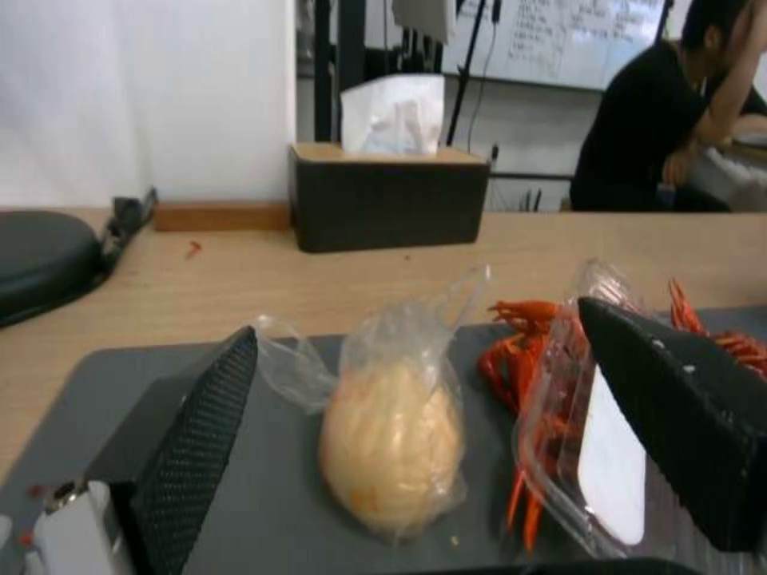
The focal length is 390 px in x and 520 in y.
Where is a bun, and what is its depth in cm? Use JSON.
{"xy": [392, 454], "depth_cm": 18.3}
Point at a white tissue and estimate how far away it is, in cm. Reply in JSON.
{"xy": [393, 113], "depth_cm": 46.4}
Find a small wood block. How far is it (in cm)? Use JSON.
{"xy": [221, 216], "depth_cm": 45.7}
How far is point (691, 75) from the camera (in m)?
1.46
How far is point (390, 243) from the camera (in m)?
0.46
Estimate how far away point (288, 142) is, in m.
0.47
